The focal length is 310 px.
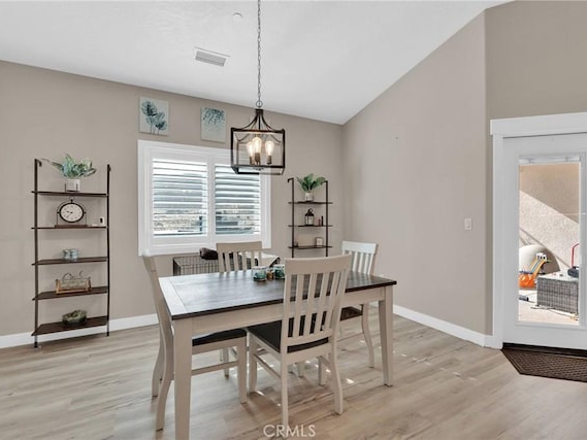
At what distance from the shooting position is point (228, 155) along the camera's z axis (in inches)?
166

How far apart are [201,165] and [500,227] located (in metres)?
3.52

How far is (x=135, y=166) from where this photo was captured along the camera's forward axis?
12.1 feet

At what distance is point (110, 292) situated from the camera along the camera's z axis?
3.56 metres

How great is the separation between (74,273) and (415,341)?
377 centimetres

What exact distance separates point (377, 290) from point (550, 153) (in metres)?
2.30

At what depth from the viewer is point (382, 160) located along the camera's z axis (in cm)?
436

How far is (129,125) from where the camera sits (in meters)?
3.65

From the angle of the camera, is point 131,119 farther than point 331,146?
No

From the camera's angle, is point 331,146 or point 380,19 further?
point 331,146

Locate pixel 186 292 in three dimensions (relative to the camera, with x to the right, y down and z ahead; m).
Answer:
(-0.73, 0.49, 2.11)

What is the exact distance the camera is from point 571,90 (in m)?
2.82

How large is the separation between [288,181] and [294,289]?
2719mm

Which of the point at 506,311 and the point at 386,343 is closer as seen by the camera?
the point at 386,343

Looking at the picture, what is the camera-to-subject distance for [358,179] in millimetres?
4833

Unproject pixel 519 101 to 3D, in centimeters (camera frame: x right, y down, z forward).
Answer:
(222, -116, 298)

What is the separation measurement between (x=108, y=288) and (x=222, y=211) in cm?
158

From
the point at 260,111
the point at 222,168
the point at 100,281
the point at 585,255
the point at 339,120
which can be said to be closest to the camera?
the point at 260,111

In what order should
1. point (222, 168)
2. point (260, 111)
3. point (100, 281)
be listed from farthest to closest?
point (222, 168) > point (100, 281) > point (260, 111)

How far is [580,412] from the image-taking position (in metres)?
2.03

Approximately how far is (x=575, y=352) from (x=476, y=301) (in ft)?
3.06

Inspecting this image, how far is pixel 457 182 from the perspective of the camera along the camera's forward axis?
336 centimetres

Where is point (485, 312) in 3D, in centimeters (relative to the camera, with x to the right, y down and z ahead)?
(194, 94, 309)
